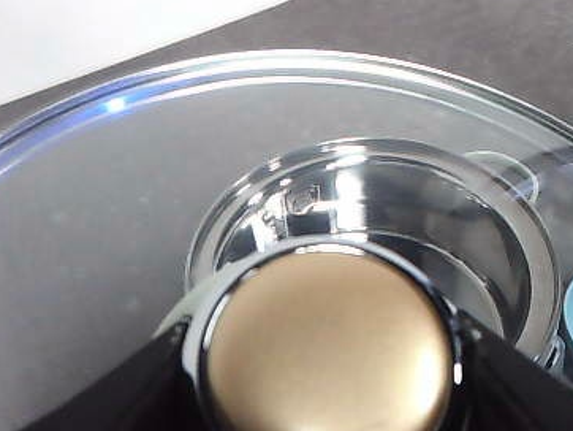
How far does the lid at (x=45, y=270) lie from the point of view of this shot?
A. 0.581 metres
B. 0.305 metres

A

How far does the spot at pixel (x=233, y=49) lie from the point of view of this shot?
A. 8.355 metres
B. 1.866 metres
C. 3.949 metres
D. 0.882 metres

D

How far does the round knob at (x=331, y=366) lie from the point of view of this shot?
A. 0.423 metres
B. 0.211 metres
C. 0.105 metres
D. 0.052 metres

C

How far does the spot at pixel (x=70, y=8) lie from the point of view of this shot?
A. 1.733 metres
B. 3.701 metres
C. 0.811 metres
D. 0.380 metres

C

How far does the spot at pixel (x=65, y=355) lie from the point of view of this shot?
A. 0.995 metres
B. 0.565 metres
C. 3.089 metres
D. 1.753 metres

B

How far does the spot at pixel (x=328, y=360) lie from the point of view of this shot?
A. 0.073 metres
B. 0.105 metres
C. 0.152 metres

B

